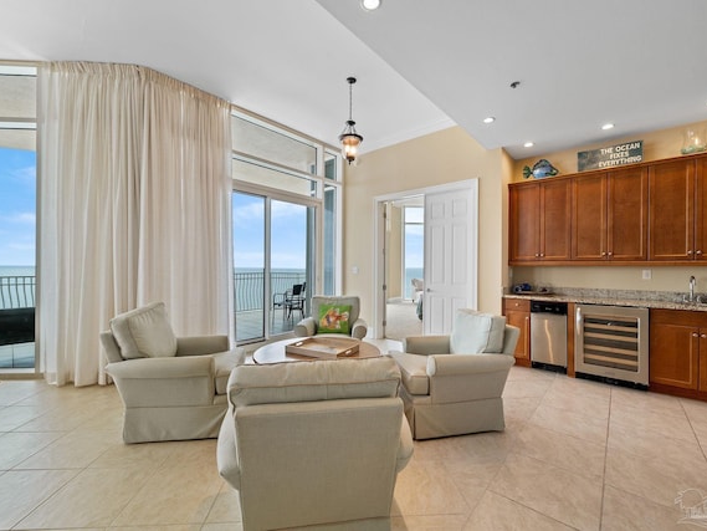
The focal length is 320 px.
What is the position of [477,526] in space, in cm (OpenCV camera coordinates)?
(62, 130, 159)

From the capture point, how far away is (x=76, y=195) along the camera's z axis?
3.29m

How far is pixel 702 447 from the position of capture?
7.69 ft

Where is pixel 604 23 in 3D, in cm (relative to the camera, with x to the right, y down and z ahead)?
(159, -154, 205)

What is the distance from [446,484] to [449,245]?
3472 millimetres

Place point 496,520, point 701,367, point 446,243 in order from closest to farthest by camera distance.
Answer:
1. point 496,520
2. point 701,367
3. point 446,243

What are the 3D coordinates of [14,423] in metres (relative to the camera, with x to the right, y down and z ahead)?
(-2.75, 1.28, 2.50)

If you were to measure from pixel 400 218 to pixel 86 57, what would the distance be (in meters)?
9.07

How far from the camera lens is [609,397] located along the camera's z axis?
3.25 m

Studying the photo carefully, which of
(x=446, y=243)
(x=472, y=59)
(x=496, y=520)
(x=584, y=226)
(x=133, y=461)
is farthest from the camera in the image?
(x=446, y=243)

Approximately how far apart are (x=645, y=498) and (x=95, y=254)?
16.0 feet

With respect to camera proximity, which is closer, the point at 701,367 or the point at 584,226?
the point at 701,367

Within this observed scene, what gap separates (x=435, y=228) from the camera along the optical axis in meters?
5.00

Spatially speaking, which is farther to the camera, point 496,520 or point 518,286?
point 518,286

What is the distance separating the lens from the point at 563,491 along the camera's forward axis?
1.86 metres

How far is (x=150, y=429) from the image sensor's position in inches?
89.8

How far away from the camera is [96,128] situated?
333cm

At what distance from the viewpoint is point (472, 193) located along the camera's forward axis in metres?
4.54

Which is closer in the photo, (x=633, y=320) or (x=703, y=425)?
(x=703, y=425)

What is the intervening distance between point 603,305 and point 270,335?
4.42 m

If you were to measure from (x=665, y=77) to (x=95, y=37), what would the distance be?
16.7 feet

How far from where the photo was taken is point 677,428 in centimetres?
262

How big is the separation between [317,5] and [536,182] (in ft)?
11.3
